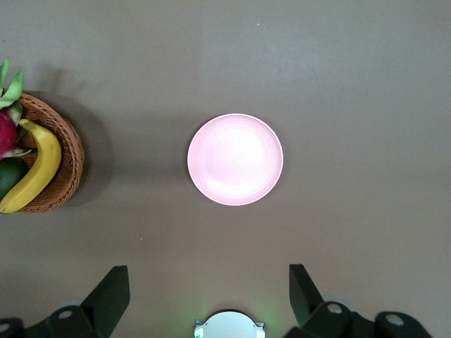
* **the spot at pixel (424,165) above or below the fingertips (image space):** above
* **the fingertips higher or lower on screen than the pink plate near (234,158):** lower
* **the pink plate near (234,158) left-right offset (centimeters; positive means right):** +3
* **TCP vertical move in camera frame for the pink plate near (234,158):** up
